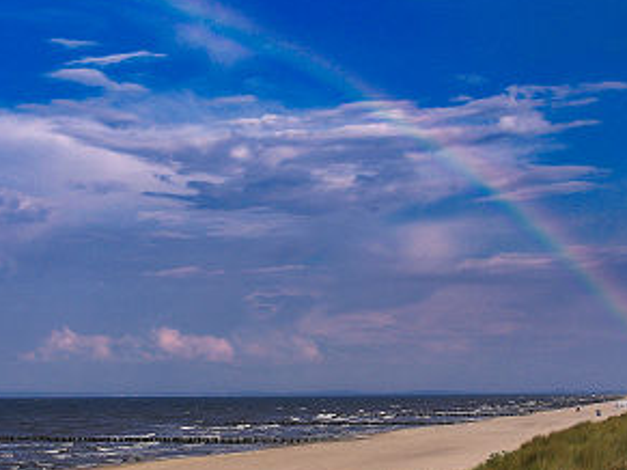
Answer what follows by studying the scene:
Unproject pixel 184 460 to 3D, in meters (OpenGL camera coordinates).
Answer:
(-6.23, -10.90, -40.03)

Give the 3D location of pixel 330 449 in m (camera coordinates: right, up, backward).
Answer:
(0.96, -11.99, -46.23)

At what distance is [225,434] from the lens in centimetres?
7286

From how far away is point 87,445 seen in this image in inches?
2413

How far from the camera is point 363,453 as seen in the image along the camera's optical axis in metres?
42.1

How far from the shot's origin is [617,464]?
1257 cm

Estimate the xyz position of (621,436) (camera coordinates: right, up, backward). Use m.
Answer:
(7.76, -5.10, -20.88)

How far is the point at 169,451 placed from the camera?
51.8m

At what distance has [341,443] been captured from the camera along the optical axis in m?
53.6

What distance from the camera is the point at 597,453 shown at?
51.9ft

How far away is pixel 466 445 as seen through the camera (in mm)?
46252

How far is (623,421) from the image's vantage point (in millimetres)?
33304
